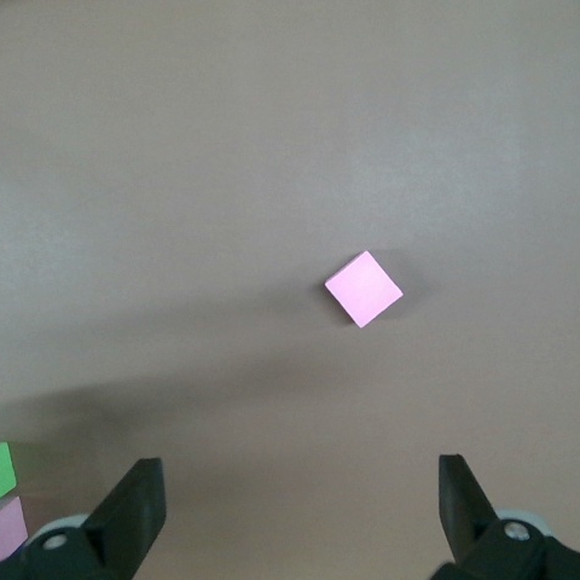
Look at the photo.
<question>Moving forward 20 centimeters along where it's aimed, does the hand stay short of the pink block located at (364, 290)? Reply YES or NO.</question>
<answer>YES.</answer>
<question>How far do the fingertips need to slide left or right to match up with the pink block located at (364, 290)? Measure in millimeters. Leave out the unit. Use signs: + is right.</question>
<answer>47</answer>
